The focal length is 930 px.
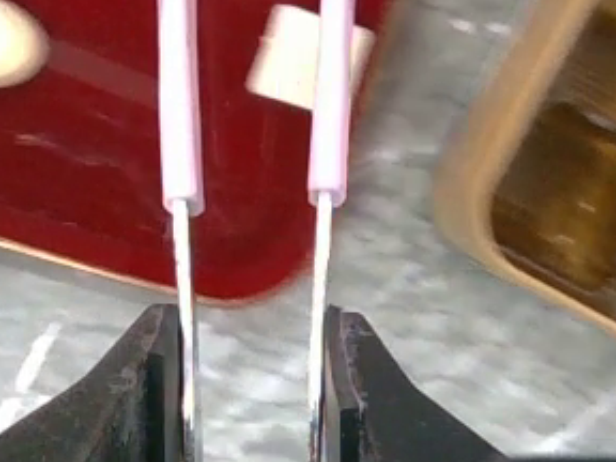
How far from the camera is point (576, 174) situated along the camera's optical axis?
0.29 metres

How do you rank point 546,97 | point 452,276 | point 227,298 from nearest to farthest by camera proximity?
point 546,97 → point 227,298 → point 452,276

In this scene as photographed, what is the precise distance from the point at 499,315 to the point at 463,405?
0.03 meters

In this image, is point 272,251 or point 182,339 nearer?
point 182,339

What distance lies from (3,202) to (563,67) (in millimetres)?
174

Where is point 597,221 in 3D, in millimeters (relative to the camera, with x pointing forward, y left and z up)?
(279, -87, 3)

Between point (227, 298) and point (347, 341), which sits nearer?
point (347, 341)

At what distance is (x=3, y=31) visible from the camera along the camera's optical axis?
269mm

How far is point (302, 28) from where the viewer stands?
0.879ft

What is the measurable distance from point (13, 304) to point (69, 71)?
7.5 cm

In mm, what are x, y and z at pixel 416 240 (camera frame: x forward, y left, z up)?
(296, -34, -3)

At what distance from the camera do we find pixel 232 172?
0.29 meters

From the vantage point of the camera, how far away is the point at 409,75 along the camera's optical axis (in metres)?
0.29

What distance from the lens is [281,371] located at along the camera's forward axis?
0.977ft

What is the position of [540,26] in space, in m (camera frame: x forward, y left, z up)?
(0.260, -0.065, 0.057)

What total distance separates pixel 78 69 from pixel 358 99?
0.282 feet

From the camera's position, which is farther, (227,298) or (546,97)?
(227,298)

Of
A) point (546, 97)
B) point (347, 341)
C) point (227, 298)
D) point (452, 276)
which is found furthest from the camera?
point (452, 276)

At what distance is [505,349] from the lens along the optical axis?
302 mm

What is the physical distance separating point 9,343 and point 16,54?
90 millimetres

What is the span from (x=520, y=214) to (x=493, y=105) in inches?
1.58

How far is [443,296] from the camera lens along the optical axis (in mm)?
298

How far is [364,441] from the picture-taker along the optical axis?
0.09 meters
